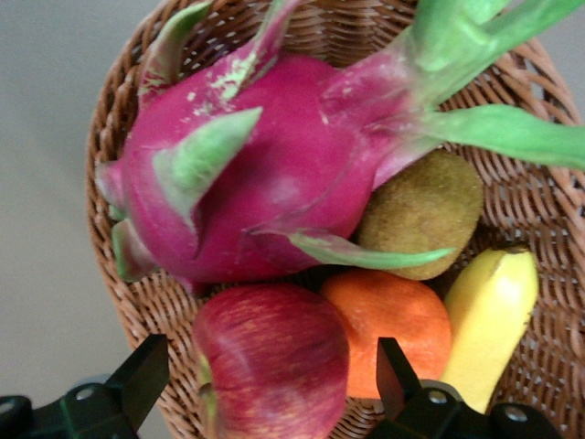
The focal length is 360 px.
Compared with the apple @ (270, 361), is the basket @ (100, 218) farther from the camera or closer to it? farther
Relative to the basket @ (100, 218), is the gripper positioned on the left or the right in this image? right
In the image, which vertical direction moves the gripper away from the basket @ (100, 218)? down
